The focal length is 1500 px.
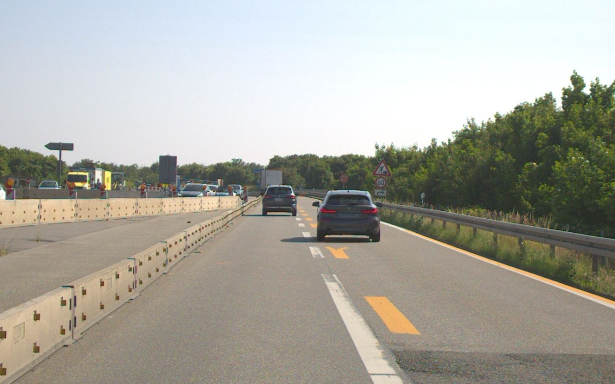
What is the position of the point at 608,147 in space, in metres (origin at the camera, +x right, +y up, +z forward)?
(9.03, 1.34, 45.13)

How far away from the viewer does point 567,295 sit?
21.9 metres

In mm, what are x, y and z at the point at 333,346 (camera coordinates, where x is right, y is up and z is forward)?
(246, -1451, 14227)

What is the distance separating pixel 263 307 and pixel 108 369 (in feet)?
22.3

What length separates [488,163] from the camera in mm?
73708

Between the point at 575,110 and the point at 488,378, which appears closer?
the point at 488,378

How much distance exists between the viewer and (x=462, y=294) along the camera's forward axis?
21.8 m

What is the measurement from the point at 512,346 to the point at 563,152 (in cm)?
4018

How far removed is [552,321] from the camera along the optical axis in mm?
17787

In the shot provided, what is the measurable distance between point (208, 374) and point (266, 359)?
126cm

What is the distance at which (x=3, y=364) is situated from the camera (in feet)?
34.2

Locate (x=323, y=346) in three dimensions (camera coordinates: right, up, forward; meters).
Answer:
(0.15, -1.45, 14.19)

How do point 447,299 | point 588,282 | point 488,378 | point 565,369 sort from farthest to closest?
point 588,282 → point 447,299 → point 565,369 → point 488,378

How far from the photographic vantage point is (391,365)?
500 inches

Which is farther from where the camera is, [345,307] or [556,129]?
[556,129]

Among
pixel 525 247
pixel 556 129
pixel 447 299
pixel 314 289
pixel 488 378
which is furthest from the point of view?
pixel 556 129

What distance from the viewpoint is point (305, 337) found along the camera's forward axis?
49.1 feet

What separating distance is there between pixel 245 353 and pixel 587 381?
3113mm

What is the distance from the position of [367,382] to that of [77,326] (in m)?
3.21

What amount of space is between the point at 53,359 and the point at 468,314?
7.05 metres

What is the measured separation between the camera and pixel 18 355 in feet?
35.7

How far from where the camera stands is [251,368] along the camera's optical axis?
12.4m
